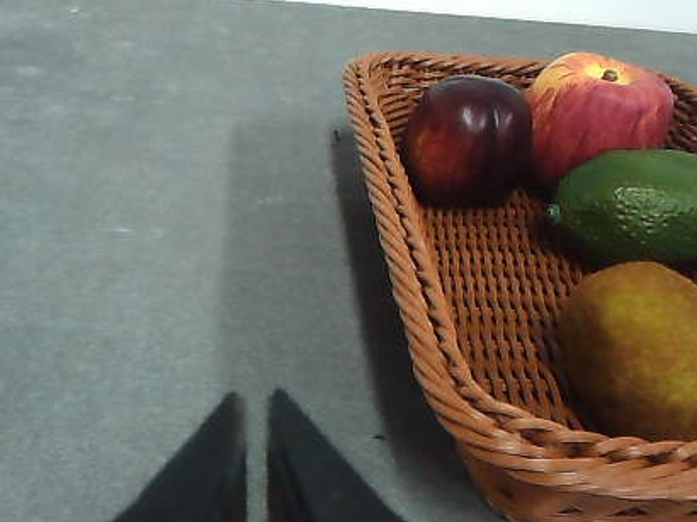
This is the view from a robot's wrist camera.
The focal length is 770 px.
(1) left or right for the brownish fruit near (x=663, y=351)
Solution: Right
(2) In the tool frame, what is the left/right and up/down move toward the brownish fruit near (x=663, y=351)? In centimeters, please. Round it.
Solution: 13 cm right / 5 cm down
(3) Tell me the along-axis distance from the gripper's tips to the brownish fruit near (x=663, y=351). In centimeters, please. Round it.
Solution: Approximately 11 cm
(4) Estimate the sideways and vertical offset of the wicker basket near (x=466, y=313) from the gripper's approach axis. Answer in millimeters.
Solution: 86 mm right / 75 mm down
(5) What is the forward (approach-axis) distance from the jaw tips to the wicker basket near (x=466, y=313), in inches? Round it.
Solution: Approximately 7 in
